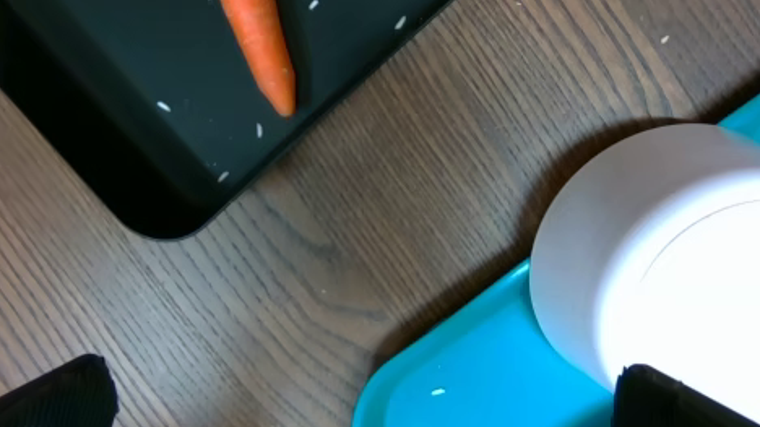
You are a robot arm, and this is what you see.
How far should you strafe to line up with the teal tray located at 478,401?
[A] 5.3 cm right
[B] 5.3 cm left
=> A
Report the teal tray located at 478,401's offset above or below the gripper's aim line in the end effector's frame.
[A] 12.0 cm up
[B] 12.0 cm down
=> B
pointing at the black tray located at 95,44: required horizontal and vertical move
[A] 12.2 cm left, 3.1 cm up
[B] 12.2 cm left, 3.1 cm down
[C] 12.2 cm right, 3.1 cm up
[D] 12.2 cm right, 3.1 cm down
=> A
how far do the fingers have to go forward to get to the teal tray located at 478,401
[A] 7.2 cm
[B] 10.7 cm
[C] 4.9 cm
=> B
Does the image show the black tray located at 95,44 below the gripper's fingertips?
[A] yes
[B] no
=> B
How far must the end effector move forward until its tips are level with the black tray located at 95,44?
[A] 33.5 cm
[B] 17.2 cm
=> B
